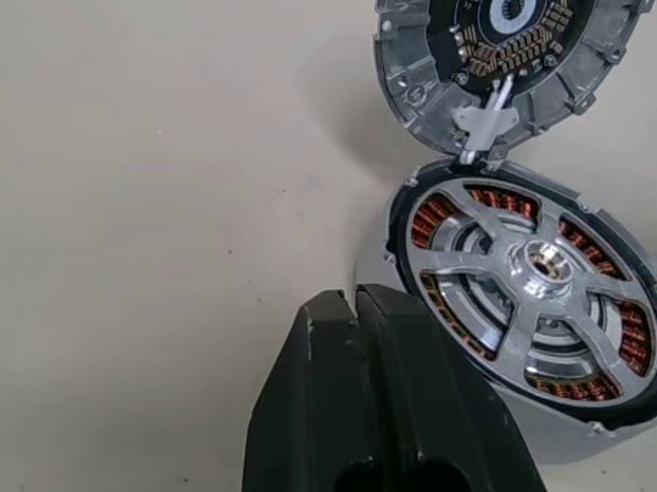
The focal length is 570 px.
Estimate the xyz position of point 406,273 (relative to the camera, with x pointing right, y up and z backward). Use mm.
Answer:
(20, -7, -147)

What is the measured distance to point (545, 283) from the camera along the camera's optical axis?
16.2 cm

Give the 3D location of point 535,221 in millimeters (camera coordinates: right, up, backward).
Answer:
(65, 8, -183)

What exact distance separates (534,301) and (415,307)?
3.22 inches

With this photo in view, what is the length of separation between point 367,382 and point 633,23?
165 mm

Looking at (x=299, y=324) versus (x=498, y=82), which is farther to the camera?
(x=498, y=82)

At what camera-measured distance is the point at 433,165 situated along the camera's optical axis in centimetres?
18.4

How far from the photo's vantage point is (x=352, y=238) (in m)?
0.19

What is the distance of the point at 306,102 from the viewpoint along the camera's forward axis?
0.738 feet

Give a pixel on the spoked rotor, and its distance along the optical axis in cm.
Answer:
(542,273), 16.5 cm

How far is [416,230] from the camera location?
0.17m

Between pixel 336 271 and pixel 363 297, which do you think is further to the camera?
pixel 336 271

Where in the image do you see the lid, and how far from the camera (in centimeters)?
(518, 2), 17.6 centimeters

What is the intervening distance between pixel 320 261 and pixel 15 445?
0.324ft

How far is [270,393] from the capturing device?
7.5cm

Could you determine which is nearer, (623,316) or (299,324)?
(299,324)

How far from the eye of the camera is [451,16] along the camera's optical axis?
175 mm

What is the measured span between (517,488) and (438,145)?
0.14 metres

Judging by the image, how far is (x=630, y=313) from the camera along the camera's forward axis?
17.1 centimetres

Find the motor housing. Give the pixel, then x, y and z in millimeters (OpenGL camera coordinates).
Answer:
(540, 303), at (55, -15, -153)
